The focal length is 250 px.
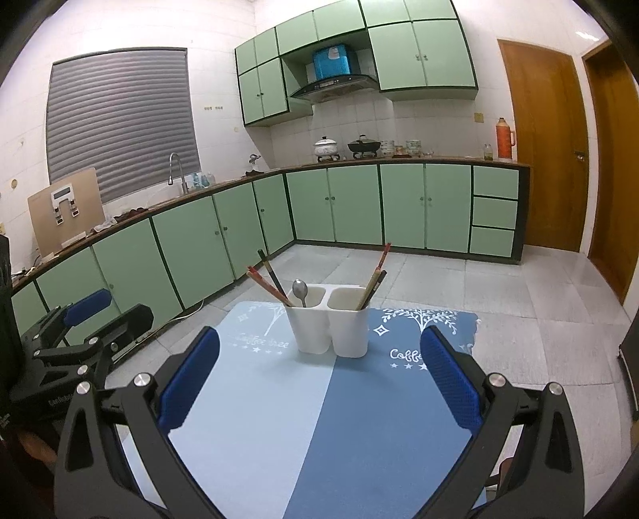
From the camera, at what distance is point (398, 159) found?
5.519 ft

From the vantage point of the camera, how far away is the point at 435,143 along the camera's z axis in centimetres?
191.1

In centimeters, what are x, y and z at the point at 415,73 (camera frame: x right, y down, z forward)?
(72.4, -143.5, 135.3)

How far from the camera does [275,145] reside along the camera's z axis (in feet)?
9.128

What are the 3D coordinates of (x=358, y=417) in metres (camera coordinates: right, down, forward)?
(0.059, 0.244, 0.323)

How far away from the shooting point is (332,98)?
2169 mm

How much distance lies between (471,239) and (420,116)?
1224 millimetres

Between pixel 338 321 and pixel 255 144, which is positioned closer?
pixel 338 321

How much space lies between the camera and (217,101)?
198.4cm

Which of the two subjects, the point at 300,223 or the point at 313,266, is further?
the point at 300,223

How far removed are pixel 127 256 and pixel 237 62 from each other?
241.8cm

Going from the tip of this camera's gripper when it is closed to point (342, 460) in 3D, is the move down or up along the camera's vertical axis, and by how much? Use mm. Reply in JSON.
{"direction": "down", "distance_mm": 242}

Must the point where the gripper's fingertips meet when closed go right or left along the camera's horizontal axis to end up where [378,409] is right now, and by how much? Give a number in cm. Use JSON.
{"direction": "right", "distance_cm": 9.1}

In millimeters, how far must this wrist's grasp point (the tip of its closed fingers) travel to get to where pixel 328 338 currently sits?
349

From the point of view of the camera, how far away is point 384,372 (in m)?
0.400

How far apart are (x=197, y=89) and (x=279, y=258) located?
1.943 m

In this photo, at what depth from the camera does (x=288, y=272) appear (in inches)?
78.41

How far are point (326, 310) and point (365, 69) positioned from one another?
252.0 cm

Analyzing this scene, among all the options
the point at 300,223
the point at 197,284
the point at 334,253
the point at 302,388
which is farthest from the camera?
the point at 300,223

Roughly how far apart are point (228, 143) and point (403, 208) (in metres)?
1.869

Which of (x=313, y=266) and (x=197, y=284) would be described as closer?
(x=197, y=284)

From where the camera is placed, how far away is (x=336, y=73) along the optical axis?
1.766 meters

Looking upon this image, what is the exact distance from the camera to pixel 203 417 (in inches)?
13.18

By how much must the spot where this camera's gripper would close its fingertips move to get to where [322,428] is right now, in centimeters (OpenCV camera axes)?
(0.2, 22.0, 18.3)

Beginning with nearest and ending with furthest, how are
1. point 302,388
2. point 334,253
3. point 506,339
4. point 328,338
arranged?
point 302,388
point 328,338
point 506,339
point 334,253

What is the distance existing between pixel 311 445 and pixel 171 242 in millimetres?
1510

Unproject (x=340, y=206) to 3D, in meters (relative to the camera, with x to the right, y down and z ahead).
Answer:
(0.182, -0.485, 2.123)
